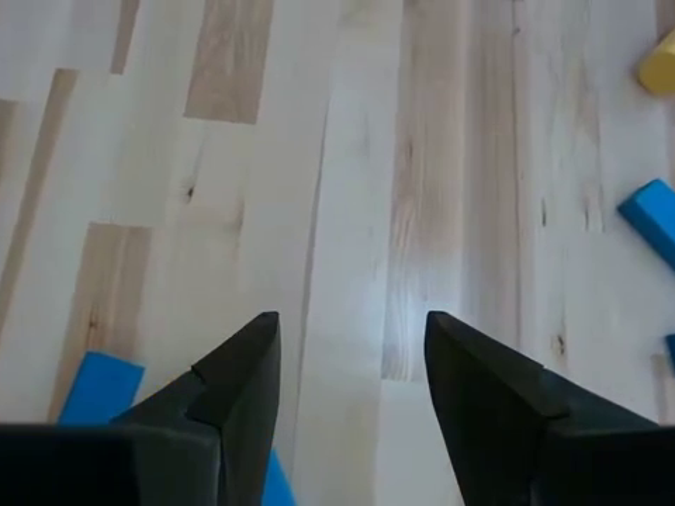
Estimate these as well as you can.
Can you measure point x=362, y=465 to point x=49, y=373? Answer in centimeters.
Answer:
approx. 18 centimetres
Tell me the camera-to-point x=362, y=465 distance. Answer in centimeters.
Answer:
approx. 24 centimetres
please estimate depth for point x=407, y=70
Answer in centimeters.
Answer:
approx. 30 centimetres
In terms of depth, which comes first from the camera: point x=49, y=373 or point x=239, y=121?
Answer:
point x=49, y=373
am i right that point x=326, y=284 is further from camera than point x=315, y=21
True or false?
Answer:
false
